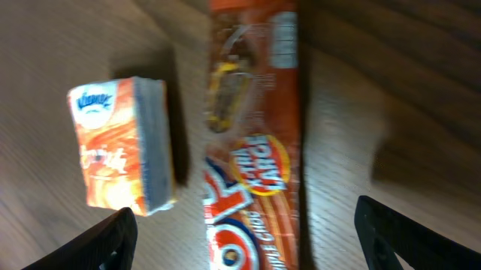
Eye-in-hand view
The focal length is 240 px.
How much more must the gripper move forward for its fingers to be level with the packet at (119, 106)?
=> roughly 4.5 centimeters
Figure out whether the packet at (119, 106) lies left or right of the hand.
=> left
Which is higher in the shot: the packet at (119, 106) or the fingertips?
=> the packet at (119, 106)
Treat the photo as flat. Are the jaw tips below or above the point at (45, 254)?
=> above
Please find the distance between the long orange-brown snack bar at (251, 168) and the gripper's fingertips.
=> roughly 2.4 centimeters
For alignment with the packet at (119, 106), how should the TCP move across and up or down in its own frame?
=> 6.0 centimeters to the left, 3.3 centimeters up
